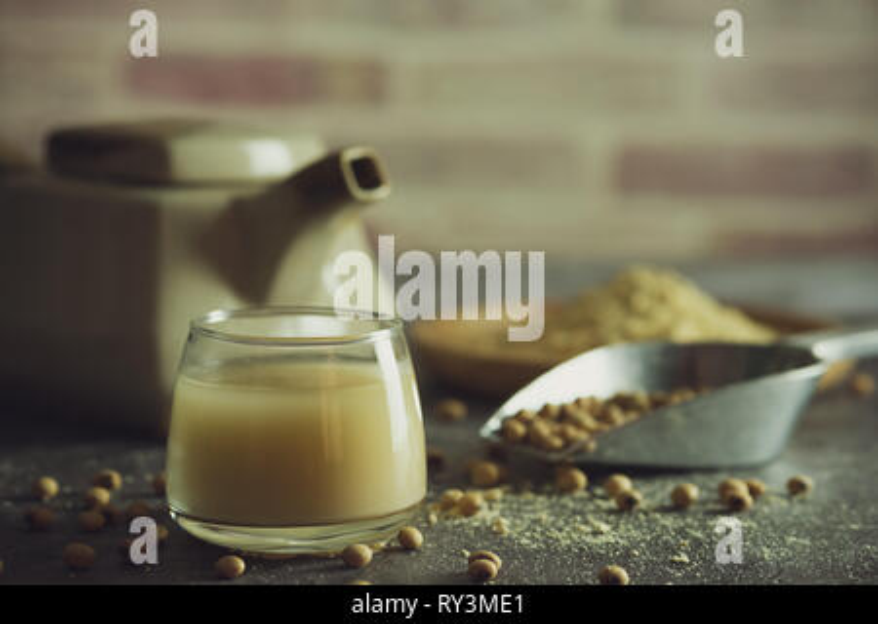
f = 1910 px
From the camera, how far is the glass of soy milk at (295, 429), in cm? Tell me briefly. 51.1 cm from the camera.
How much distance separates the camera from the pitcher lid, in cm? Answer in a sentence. Its depth is about 63.4 cm.
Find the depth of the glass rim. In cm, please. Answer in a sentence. Its depth is about 55.5 cm.
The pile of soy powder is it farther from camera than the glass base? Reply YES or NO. YES.
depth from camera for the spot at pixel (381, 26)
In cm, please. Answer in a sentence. The spot at pixel (381, 26) sits about 95.0 cm away.
